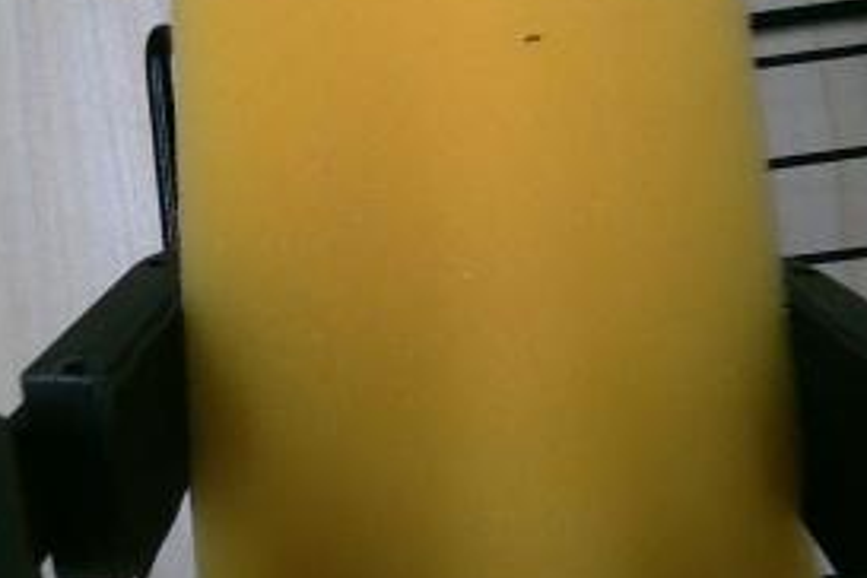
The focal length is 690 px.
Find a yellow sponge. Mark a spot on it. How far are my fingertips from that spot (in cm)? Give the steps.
Where the fingertips would meet: pixel (453, 284), depth ≈ 11.2 cm
Yellow sponge: pixel (474, 233), depth ≈ 6.9 cm
Forward = object depth - fingertip depth = 6.9 - 11.2 = -4.3 cm
Right of the fingertips ≈ -0.1 cm
Down from the fingertips ≈ -0.8 cm
Total distance = √(forward² + right² + down²) = √((-4.3)² + (-0.1)² + (-0.8)²) = 4.4 cm
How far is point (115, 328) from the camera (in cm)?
7.3
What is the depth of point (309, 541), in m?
0.071
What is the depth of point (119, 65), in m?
0.161
